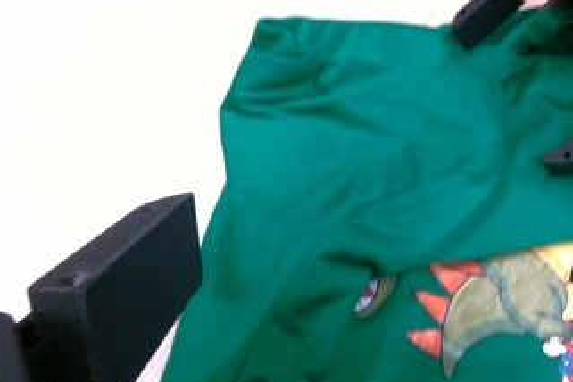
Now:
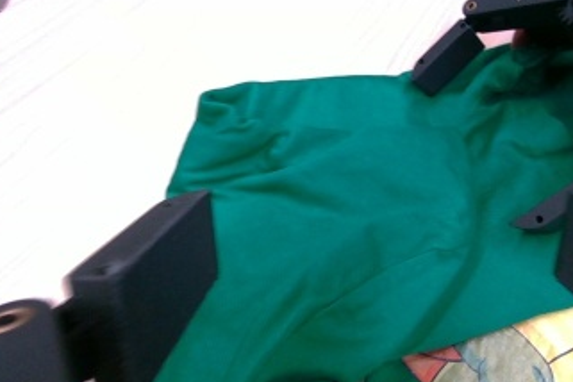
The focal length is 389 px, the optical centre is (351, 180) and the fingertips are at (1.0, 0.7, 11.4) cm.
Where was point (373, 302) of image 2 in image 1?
[413, 208]
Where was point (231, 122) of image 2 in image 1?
[287, 45]
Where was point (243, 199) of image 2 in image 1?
[292, 119]
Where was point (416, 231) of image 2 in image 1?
[452, 153]
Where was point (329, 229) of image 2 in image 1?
[370, 148]
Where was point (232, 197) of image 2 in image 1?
[283, 117]
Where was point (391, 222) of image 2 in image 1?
[431, 143]
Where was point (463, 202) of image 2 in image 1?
[496, 134]
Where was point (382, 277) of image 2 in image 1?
[421, 188]
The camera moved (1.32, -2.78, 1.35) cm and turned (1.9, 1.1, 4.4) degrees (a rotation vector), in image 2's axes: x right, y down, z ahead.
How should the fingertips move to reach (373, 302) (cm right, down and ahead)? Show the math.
Same point in image 1: (413, 208)
Lens distortion: small
With the camera's turn undone = (413, 208) rotated by (-1.9, -1.1, -4.4) degrees = (408, 216)
Shift in y = 216 − 302 = -86 px
Pixels from centre = 216 − 180 = 36 px
Depth = (focal length × move down − pixels from centre × move ahead) ÷ shift = (389 × (-2.78) − 36 × 1.35) ÷ (-86) = (-1081.42 − 48.6) ÷ (-86) = -1130.02 ÷ (-86) = 13.1 cm
Right of the camera = (x − centre x) × depth ÷ focal length = (373 − 351) × 13.1 ÷ 389 = 0.7 cm
Down from the camera = (y − centre y) × depth ÷ focal length = (302 − 180) × 13.1 ÷ 389 = 4.1 cm
From the fingertips = (right, down, depth) − fingertips = (0.7, 4.1, 13.1) − (1.0, 0.7, 11.4) = (-0.3, 3.4, 1.7) cm
Between the fingers? no
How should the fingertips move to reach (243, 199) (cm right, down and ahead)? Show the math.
Same point in image 1: (292, 119)
Lens distortion: small
With the camera's turn undone = (292, 119) rotated by (-1.9, -1.1, -4.4) degrees = (281, 137)
Shift in y = 137 − 199 = -62 px
Pixels from centre = 137 − 180 = -43 px
Depth = (focal length × move down − pixels from centre × move ahead) ÷ shift = (389 × (-2.78) − (-43) × 1.35) ÷ (-62) = (-1081.42 − (-58.05)) ÷ (-62) = -1023.37 ÷ (-62) = 16.5 cm
Right of the camera = (x − centre x) × depth ÷ focal length = (243 − 351) × 16.5 ÷ 389 = -4.6 cm
Down from the camera = (y − centre y) × depth ÷ focal length = (199 − 180) × 16.5 ÷ 389 = 0.8 cm
From the fingertips = (right, down, depth) − fingertips = (-4.6, 0.8, 16.5) − (1.0, 0.7, 11.4) = (-5.6, 0.1, 5.1) cm
Between the fingers? no
